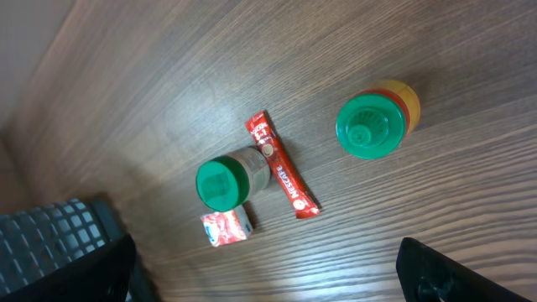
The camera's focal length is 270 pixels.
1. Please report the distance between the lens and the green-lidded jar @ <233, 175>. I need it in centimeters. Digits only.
31.0
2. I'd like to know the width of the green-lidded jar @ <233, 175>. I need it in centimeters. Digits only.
6.1
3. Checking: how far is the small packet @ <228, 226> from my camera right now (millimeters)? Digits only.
407
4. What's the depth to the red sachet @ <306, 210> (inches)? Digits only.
14.1
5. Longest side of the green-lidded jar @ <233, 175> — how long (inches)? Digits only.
3.8
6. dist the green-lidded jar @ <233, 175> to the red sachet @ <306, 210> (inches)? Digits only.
4.5
